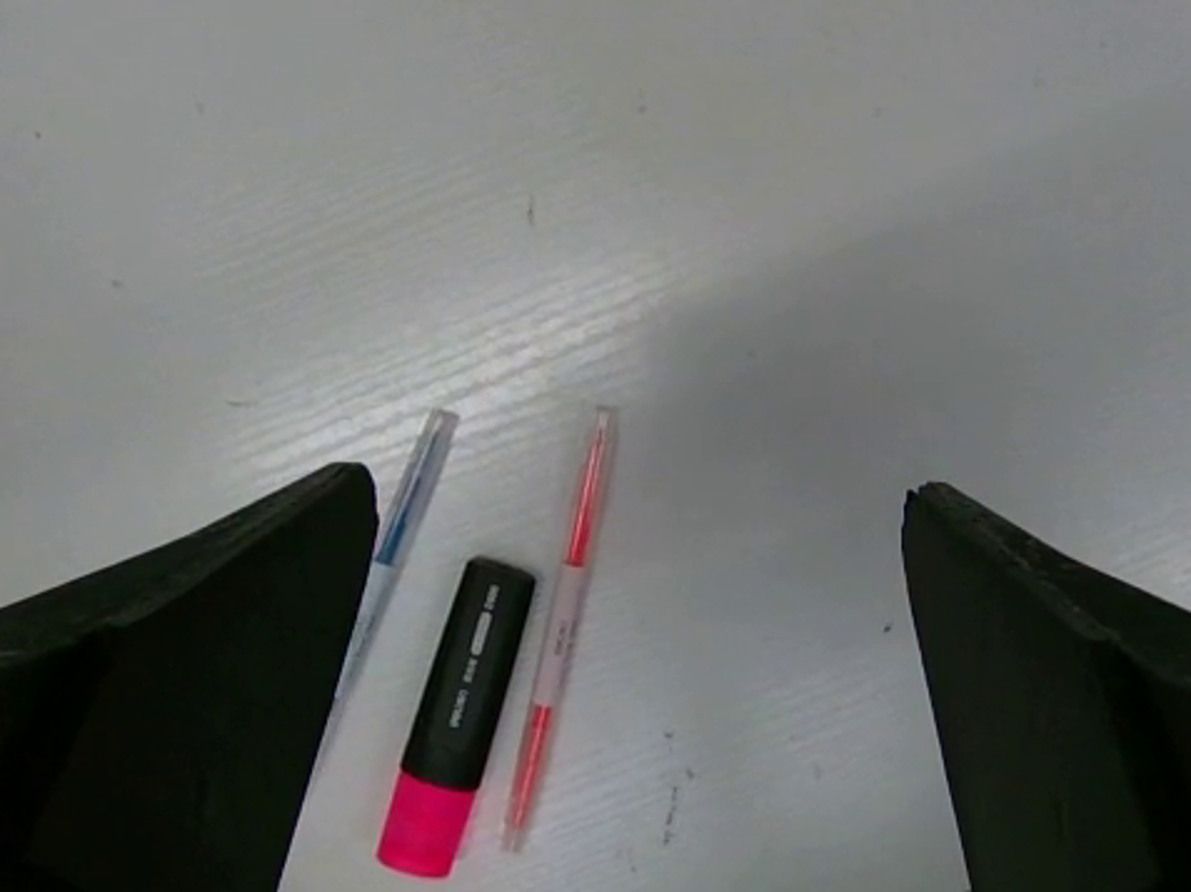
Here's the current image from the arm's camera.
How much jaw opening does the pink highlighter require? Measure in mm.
25 mm
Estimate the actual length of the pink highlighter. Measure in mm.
106 mm
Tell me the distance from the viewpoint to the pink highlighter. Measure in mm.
319 mm
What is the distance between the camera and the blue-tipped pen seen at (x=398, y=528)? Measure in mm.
328 mm
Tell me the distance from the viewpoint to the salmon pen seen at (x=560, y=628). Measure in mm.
328 mm
